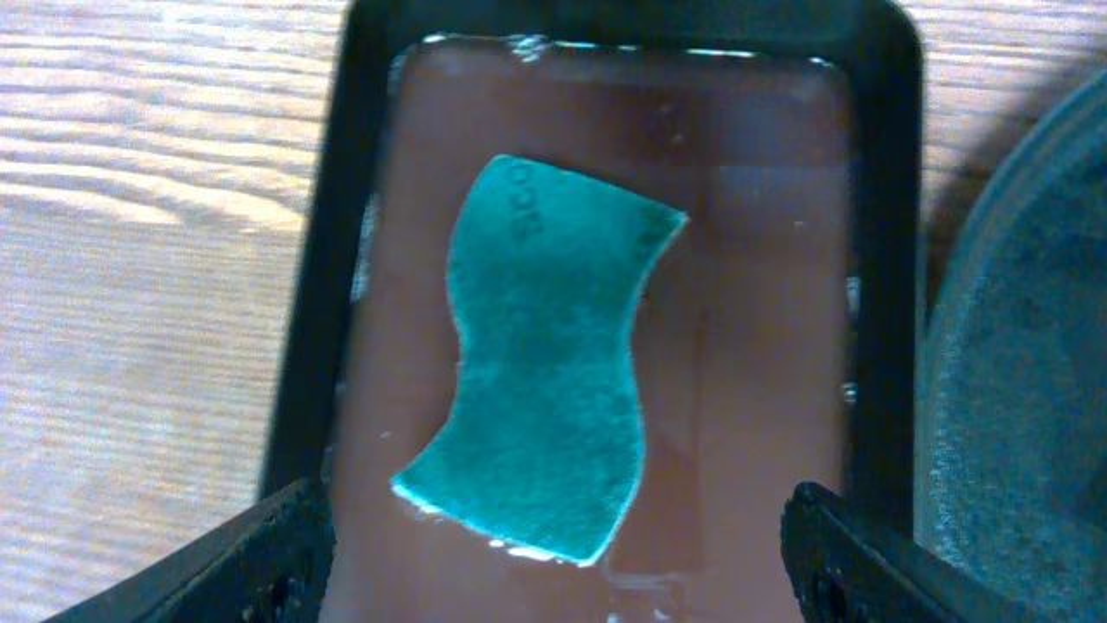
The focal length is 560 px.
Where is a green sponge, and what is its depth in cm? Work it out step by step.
Location: (524, 469)
Opposite edges: (500, 545), (590, 178)
Apparent span = sqrt((590 - 500)**2 + (545 - 178)**2) = 378 px
Actual span ~ 11.6 cm
Distance from the camera = focal length * actual span / apparent span = 560 * 11.6 / 378 = 17.2 cm
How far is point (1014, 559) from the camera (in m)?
0.180
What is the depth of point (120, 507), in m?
0.205
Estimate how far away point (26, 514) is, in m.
0.206
